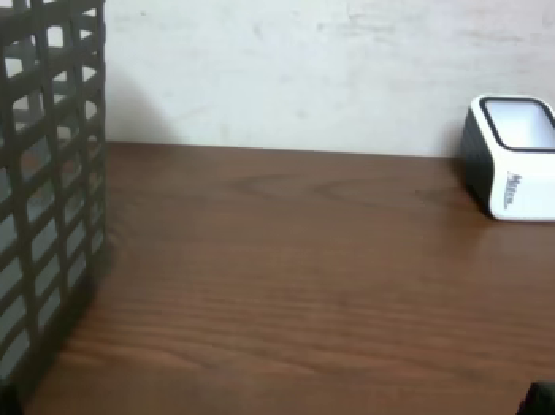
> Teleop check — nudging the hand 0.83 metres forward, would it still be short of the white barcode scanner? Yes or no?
No
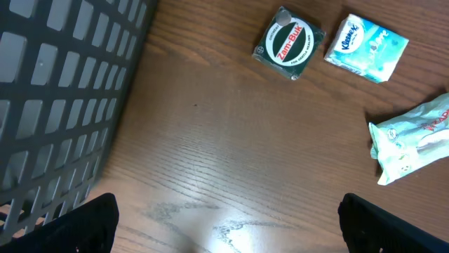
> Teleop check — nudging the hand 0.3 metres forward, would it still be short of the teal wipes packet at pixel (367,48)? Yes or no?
No
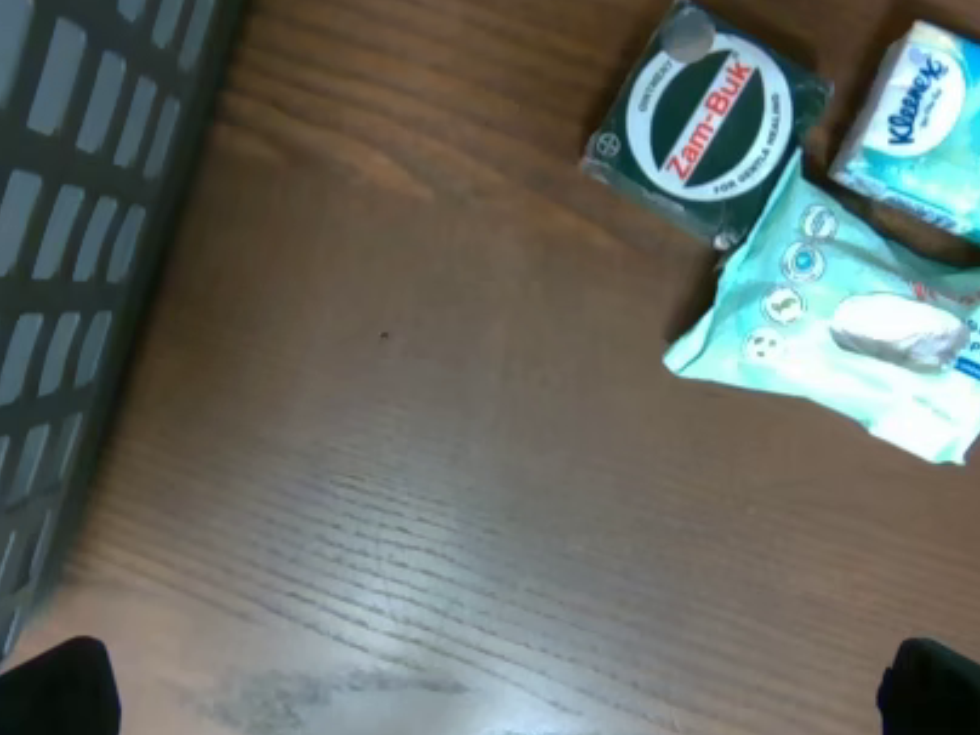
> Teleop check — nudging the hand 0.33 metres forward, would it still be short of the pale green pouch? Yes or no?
No
